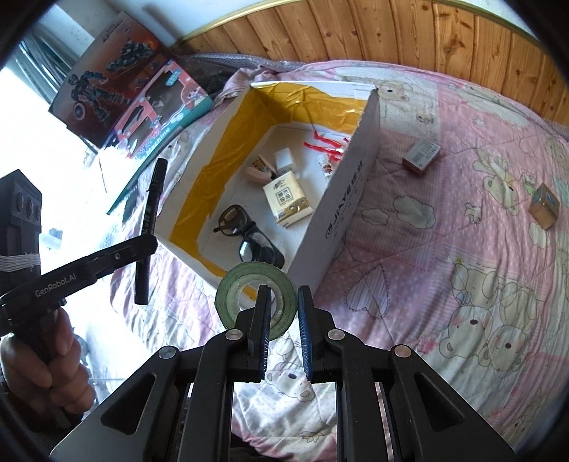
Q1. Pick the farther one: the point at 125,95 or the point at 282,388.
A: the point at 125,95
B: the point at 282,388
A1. A

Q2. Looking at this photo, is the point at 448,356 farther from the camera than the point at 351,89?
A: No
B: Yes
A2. A

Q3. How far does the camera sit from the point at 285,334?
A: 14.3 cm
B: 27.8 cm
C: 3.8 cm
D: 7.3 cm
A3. B

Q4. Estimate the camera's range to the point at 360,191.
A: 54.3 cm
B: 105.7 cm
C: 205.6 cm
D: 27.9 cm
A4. D

